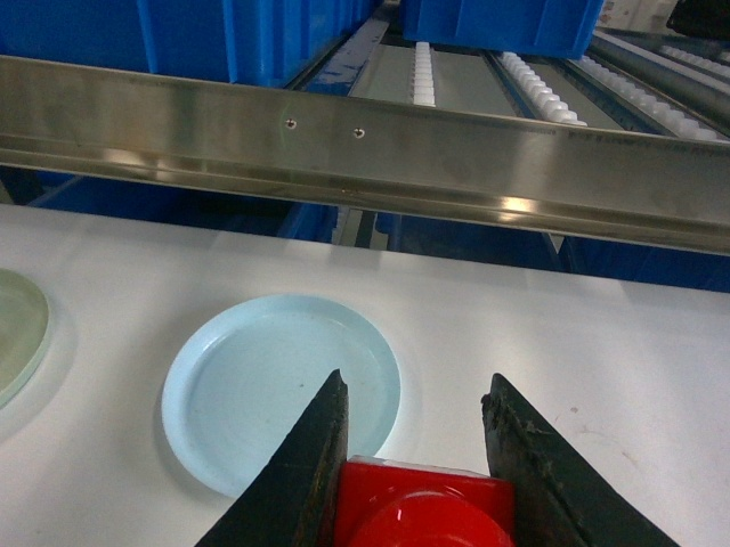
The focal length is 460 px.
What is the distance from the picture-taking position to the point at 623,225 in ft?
1.388

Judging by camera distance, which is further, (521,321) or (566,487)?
(521,321)

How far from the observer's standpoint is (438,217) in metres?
0.418

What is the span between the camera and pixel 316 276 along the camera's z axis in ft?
1.530

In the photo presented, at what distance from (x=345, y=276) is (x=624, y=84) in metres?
0.541

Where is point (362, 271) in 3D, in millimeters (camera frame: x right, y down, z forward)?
(-12, -10, 477)

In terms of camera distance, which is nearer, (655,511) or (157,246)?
(655,511)

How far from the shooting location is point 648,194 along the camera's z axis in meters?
0.393

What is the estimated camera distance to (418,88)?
52.0 centimetres

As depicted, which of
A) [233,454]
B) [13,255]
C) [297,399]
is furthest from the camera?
[13,255]

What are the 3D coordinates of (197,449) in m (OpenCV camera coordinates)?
(-0.127, 0.122, 0.327)

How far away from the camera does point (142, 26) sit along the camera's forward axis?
338 mm

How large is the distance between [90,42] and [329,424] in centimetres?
40.8

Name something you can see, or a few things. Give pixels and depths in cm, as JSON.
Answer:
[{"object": "pale-blue plate", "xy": [264, 386], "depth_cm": 37.0}, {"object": "red block", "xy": [422, 501], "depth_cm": 7.1}, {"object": "roller conveyor", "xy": [537, 87], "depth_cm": 59.7}]

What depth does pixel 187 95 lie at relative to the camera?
36.7 cm

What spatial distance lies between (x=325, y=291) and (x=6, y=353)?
0.272 meters

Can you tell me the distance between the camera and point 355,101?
0.362m

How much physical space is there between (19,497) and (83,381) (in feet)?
0.292
